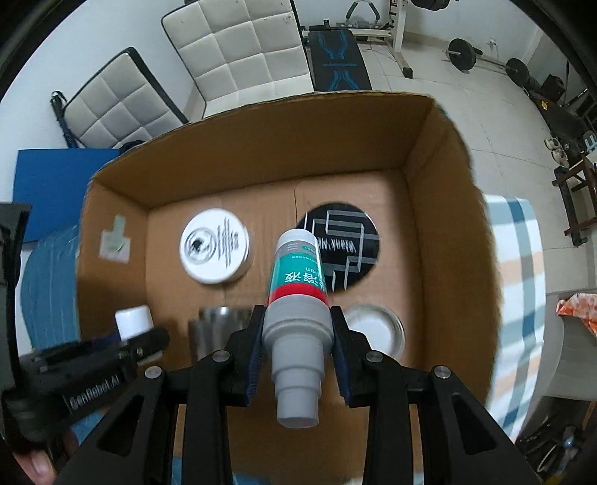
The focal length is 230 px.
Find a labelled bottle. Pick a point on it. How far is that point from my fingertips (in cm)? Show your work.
Where the fingertips would meet: pixel (299, 315), depth ≈ 12.9 cm
Labelled bottle: pixel (297, 335), depth ≈ 9.0 cm
Forward = object depth - fingertip depth = 9.0 - 12.9 = -3.9 cm
Right of the fingertips ≈ -0.1 cm
Down from the fingertips ≈ -0.2 cm
Straight-line distance = √(forward² + right² + down²) = √((-3.9)² + (-0.1)² + (-0.2)²) = 3.9 cm
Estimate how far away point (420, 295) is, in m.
0.19
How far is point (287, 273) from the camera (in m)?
0.12
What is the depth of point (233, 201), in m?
0.23
